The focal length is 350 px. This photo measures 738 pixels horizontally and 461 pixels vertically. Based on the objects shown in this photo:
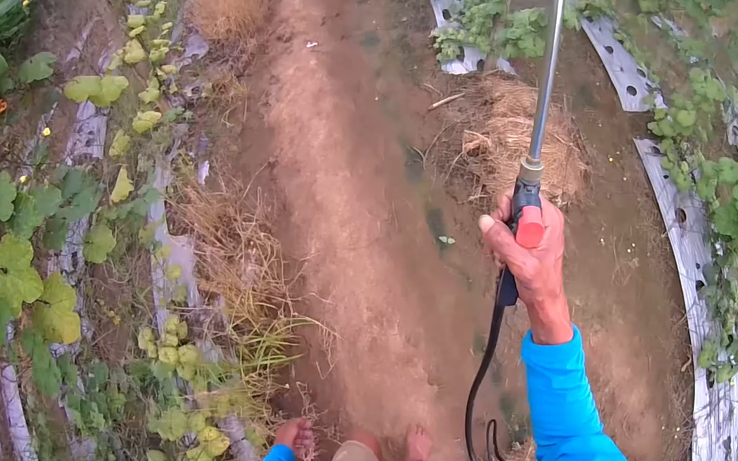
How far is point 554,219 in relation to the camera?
11.14 inches

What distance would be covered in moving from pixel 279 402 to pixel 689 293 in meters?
2.306

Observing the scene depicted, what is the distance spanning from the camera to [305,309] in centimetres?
149.8

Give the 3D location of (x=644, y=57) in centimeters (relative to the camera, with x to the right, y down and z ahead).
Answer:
(223.7, -158.3, 195.9)

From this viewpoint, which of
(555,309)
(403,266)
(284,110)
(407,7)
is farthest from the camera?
(407,7)

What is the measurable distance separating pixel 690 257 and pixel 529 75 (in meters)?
1.650

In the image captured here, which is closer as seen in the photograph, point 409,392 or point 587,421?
point 587,421

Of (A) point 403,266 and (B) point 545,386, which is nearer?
(B) point 545,386

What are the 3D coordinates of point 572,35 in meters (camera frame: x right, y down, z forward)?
(1.652, -1.751, 2.250)

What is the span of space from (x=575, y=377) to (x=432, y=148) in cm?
170.9

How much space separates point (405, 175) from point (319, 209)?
53.7cm

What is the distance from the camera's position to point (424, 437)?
3.818ft

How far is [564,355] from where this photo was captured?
0.983 ft

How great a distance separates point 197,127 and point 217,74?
433 millimetres

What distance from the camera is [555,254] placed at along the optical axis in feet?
0.923

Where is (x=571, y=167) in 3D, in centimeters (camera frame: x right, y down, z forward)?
(99.7, -34.0, 149.7)

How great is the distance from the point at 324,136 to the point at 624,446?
7.309ft

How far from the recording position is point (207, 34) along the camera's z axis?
262.1cm

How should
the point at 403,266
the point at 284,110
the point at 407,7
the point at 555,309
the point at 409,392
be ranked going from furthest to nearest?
the point at 407,7 > the point at 284,110 > the point at 403,266 > the point at 409,392 > the point at 555,309

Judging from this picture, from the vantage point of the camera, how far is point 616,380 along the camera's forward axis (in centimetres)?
122.9

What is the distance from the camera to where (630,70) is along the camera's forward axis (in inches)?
76.84

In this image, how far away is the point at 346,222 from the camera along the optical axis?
5.222ft

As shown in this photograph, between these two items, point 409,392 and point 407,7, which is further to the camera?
point 407,7
